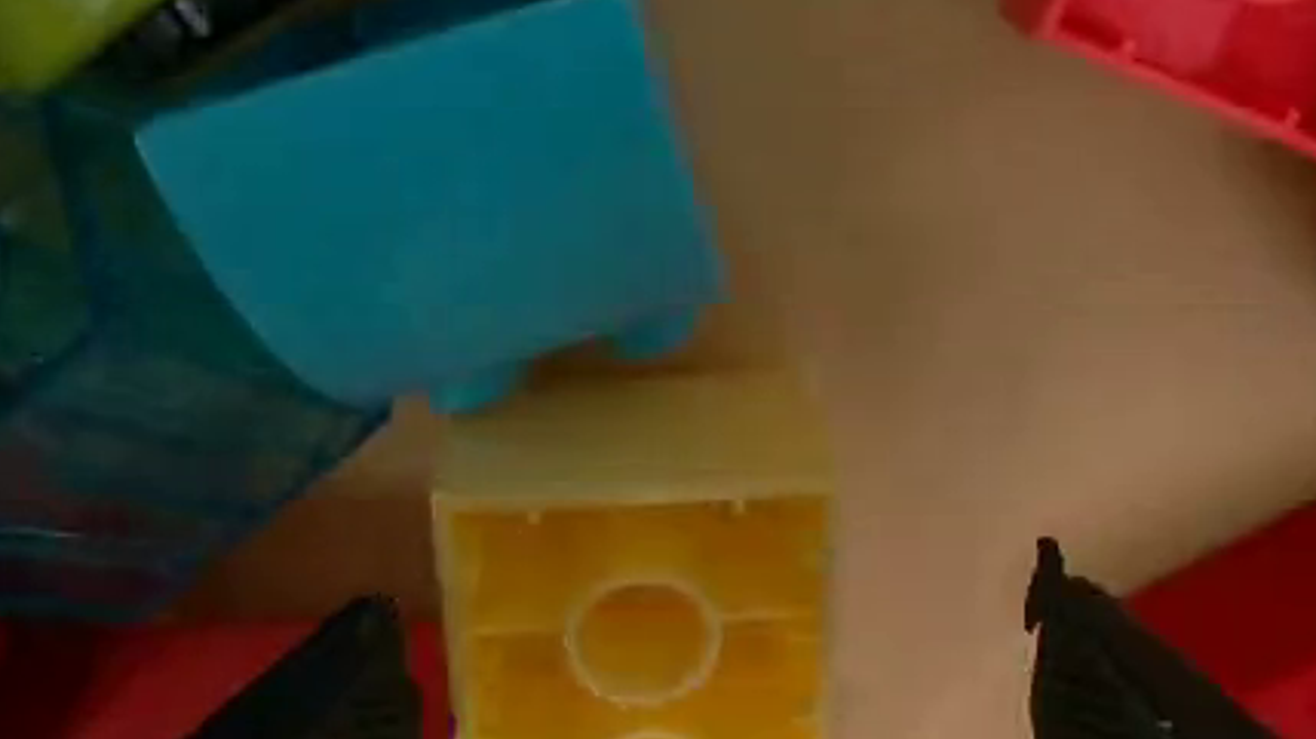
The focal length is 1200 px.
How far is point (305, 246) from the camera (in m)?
0.079
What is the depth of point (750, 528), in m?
0.096
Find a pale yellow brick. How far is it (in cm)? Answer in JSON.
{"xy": [642, 670], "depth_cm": 10.0}
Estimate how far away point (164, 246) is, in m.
0.086
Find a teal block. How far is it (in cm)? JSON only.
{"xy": [449, 191], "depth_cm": 7.8}
